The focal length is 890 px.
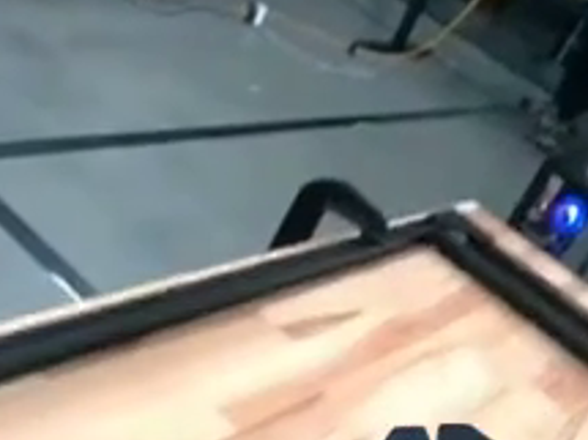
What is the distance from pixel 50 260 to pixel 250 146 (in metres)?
1.21

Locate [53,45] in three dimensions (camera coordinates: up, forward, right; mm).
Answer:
(594, 3183, -822)

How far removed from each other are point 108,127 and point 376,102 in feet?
5.40

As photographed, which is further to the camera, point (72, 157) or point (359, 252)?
point (72, 157)

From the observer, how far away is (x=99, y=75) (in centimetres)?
312.0

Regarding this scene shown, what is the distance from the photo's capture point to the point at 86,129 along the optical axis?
2753 millimetres

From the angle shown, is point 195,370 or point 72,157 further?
point 72,157

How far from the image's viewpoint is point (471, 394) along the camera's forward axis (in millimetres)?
705

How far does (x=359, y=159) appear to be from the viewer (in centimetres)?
350.8

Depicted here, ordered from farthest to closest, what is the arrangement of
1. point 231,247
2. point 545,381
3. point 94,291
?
point 231,247 → point 94,291 → point 545,381

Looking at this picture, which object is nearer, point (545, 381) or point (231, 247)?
point (545, 381)

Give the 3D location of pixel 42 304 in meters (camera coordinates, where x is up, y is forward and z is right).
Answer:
(-0.187, 1.954, -0.544)

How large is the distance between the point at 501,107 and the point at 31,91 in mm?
2990

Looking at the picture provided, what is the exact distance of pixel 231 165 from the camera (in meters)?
3.00

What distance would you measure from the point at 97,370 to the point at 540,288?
1.747 ft

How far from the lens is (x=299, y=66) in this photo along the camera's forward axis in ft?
13.50

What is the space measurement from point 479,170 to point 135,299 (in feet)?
11.78

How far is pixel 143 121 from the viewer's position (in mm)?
2978

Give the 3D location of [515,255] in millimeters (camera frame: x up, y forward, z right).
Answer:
(-39, 960, 243)

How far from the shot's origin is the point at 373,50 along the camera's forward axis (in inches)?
190.14

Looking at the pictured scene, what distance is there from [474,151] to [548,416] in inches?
141.96

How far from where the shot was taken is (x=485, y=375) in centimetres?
74.3

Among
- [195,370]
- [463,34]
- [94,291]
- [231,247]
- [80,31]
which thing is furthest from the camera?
[463,34]
